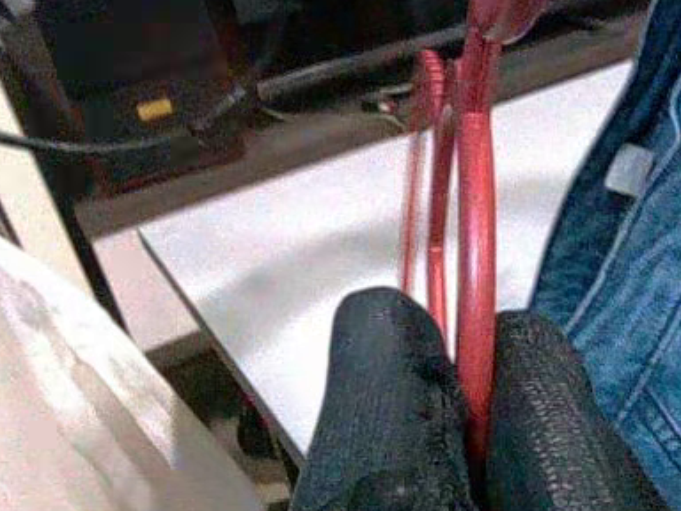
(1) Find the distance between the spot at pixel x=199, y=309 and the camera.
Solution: 0.478 m
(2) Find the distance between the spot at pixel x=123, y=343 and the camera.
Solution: 0.563 m
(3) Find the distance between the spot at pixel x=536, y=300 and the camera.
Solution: 0.349 m
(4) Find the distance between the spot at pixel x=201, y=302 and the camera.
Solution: 0.488 m
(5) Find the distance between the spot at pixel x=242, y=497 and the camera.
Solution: 0.600 m
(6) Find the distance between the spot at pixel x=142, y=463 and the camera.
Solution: 0.567 m
